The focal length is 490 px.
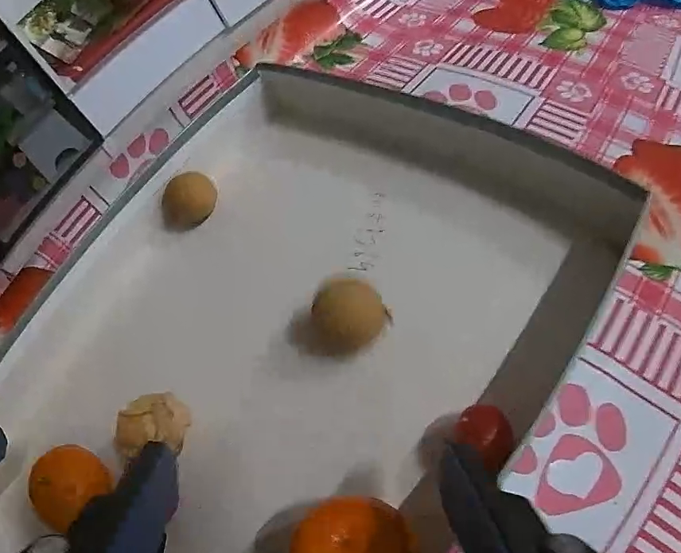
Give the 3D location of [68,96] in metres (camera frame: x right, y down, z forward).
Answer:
(-0.774, -0.545, 1.195)

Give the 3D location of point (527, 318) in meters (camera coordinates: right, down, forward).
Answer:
(0.069, 0.014, 0.171)

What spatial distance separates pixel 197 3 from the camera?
1.367 metres

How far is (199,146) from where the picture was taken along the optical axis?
250 mm

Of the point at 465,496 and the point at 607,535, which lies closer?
the point at 465,496

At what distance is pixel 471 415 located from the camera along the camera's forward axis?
14.3 centimetres

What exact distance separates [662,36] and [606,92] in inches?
3.53

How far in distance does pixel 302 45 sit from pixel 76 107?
1254 mm

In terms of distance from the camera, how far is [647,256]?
172mm

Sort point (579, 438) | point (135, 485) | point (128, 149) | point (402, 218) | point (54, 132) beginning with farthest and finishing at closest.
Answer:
point (54, 132)
point (128, 149)
point (402, 218)
point (579, 438)
point (135, 485)

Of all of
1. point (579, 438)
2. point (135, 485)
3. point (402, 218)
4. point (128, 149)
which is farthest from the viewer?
point (128, 149)

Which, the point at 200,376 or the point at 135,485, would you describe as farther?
the point at 200,376

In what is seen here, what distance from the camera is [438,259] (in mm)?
195

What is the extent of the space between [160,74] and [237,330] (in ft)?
4.830

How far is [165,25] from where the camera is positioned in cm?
132.6

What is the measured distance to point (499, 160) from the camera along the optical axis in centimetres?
19.3

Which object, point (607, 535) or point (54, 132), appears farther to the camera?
point (54, 132)

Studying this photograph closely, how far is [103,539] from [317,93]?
224 millimetres

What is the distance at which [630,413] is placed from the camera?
14.4 cm

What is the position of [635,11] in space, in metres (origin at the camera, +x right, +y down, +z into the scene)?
(0.209, -0.191, 0.262)

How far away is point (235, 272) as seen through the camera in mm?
222

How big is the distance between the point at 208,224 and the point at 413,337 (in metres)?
0.125

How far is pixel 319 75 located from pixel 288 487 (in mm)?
190
